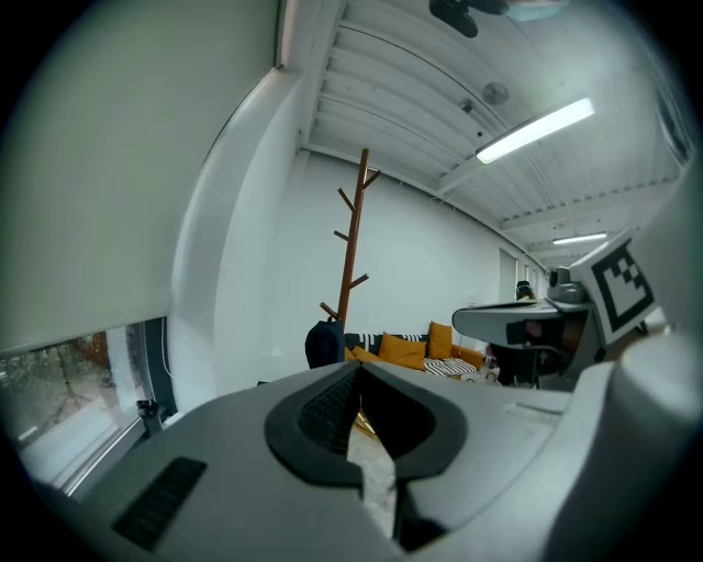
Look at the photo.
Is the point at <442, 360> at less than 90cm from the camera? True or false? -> False.
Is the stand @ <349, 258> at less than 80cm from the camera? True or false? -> True.
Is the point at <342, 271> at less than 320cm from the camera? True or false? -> True.
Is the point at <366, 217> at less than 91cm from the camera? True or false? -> False.
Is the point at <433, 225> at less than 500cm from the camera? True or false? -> True.
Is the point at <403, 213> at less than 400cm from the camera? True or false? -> True.
